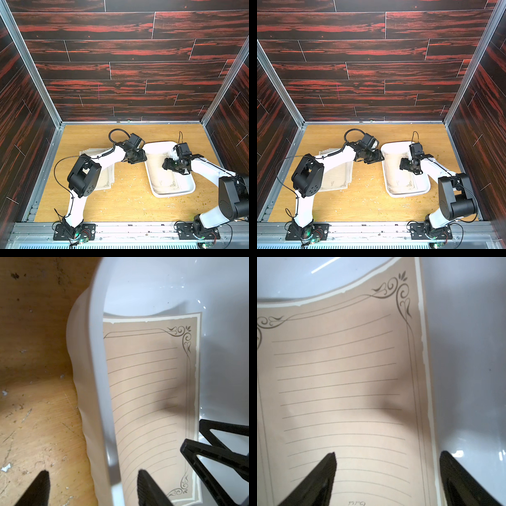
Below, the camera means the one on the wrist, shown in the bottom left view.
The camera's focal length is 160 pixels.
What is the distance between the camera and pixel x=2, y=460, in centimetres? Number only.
11.0
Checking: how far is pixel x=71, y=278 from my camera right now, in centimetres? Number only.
13.1
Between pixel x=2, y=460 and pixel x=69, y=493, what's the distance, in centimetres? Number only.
7.7
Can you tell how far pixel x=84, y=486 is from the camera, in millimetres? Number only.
167
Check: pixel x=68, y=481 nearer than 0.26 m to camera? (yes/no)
Yes.
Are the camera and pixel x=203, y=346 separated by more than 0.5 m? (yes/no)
No.
